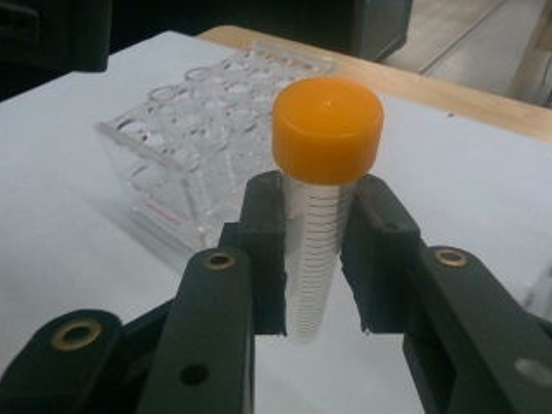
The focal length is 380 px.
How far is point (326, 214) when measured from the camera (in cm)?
7.8

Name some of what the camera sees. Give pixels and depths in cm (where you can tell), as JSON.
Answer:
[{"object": "clear plastic rack", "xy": [206, 137]}, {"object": "orange-capped tube", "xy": [326, 173], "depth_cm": 6.5}]

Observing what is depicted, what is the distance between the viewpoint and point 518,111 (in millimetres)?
388

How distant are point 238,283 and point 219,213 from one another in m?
0.183

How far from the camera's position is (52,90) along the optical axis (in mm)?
423

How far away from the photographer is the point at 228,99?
0.254 metres

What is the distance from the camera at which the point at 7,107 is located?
397 mm

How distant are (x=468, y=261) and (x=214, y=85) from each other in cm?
23.5

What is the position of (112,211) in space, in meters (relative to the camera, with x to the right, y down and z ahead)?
(-0.121, 0.003, 0.283)

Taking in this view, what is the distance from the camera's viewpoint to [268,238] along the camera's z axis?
0.077 meters

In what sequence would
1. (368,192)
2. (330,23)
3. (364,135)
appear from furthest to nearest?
(330,23) → (368,192) → (364,135)

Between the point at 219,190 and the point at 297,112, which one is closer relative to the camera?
the point at 297,112

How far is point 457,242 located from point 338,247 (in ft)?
0.615

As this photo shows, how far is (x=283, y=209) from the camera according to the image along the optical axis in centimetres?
8.4

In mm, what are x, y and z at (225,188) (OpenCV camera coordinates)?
(-33, -12, 243)

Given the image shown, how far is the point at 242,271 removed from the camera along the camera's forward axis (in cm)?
6.9

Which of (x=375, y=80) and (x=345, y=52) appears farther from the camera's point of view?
(x=345, y=52)

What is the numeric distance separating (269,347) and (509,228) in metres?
0.181
